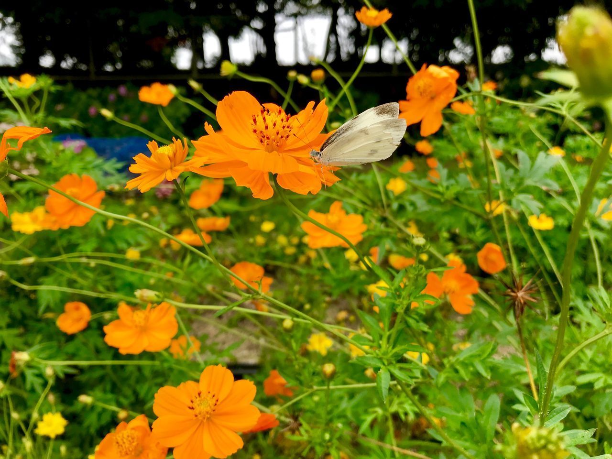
Judging from the image, the white butterfly located at column 364, row 137 is about 4 cm long.
Relative to the camera, the white butterfly located at column 364, row 137 sits at a depth of 19 cm.
End to end, the orange cosmos flower located at column 265, row 146 spans about 5 cm.
The distance separating the green stem located at column 326, row 229 and the white butterfly located at column 364, row 137 is roughly 5 cm.
